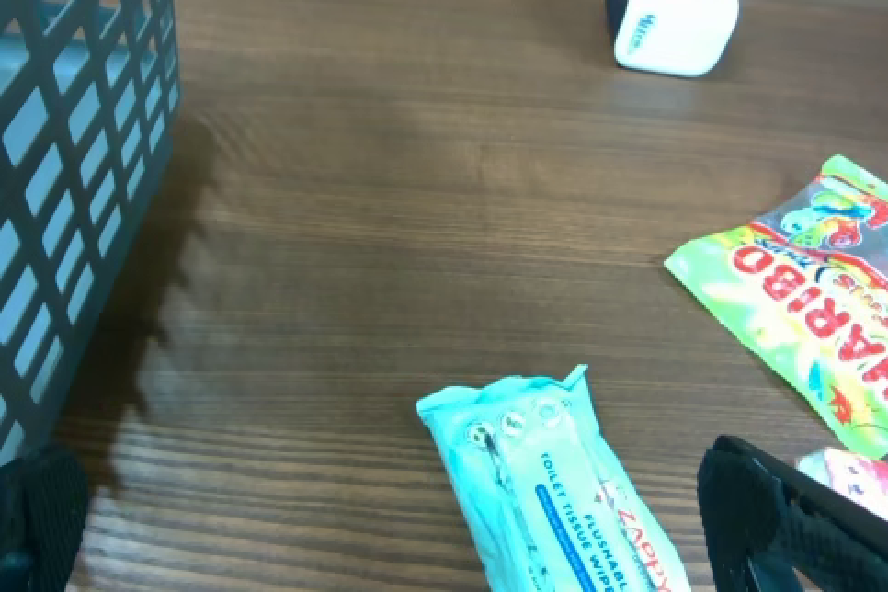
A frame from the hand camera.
Is the target, the candy bag at pixel (841, 285), left or right of where the fingers are?
Answer: right
Along the approach vector, what's the offset from the TCP to the candy bag at pixel (841, 285)? Use cm.
Answer: 22.6
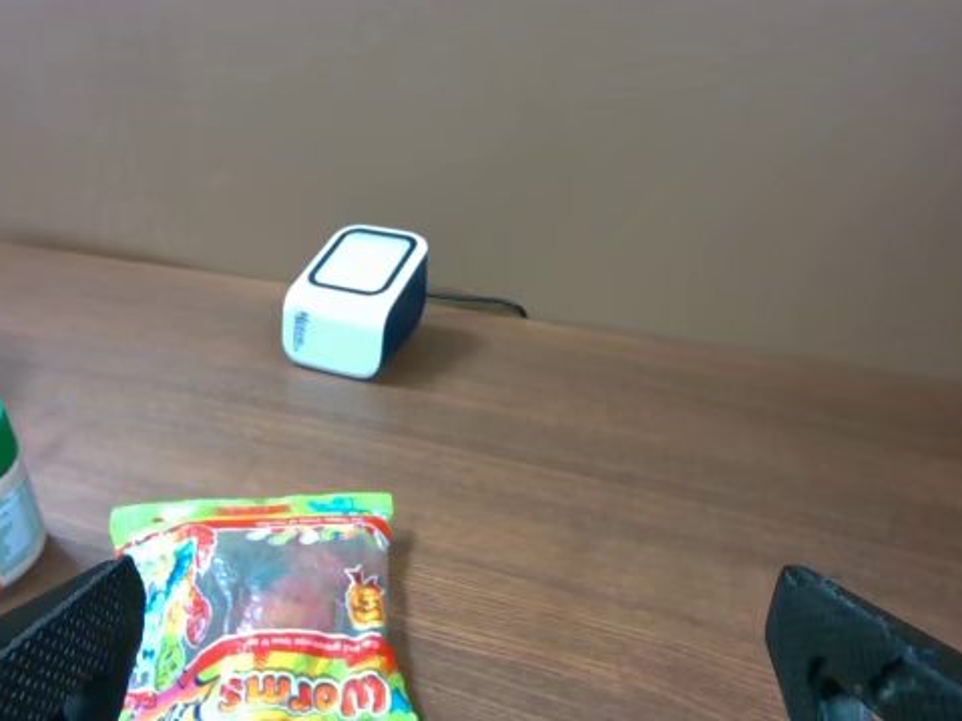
Is the target, the white barcode scanner at pixel (356, 296), left or right of where the fingers are?
Answer: left
Along the approach vector, what's the offset from the TCP to the candy bag at pixel (264, 569)? Use cm.
Answer: 15.0
